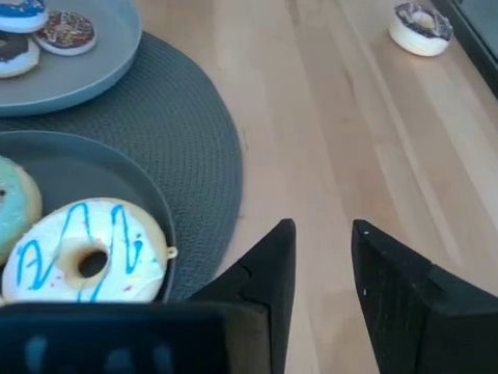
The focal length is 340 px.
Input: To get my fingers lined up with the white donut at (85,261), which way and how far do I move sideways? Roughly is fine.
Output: I'd say 14 cm to the left.
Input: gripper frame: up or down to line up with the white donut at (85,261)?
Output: Shift down.
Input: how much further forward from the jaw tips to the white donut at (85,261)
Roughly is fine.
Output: It's 8 cm.
